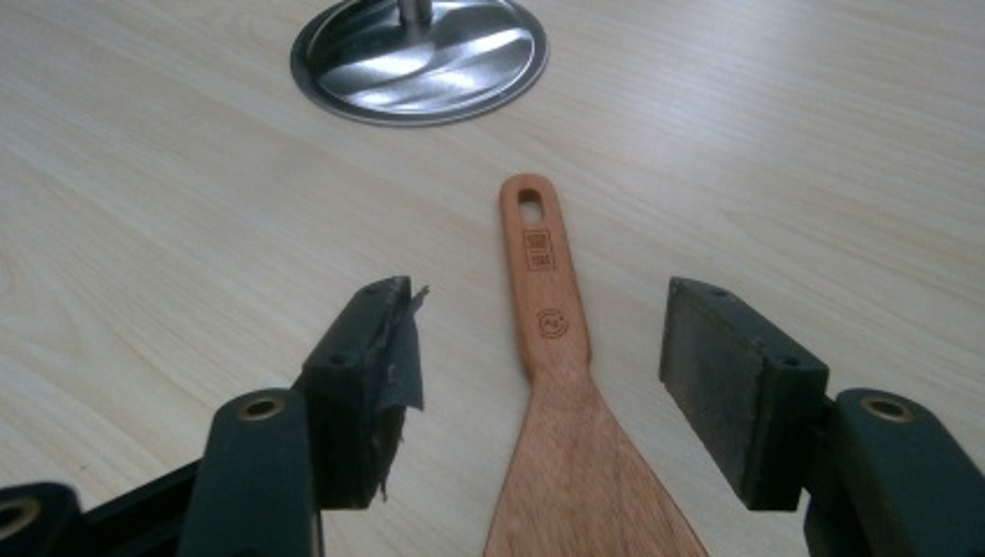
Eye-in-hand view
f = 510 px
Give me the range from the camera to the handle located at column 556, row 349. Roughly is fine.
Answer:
17 centimetres
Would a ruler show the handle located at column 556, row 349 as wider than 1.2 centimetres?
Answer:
Yes
